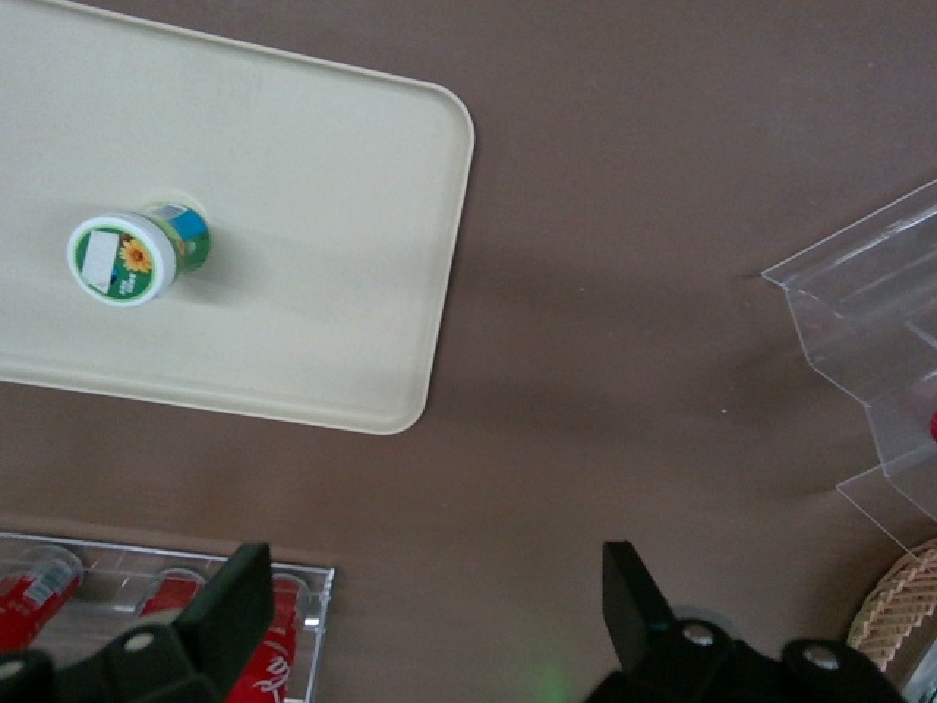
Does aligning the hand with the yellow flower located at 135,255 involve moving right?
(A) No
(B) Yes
(A)

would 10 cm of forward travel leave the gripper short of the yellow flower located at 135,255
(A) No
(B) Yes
(B)

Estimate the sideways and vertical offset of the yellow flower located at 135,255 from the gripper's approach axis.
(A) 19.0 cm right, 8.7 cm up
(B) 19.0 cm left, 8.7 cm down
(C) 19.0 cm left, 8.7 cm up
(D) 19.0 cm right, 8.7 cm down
(C)

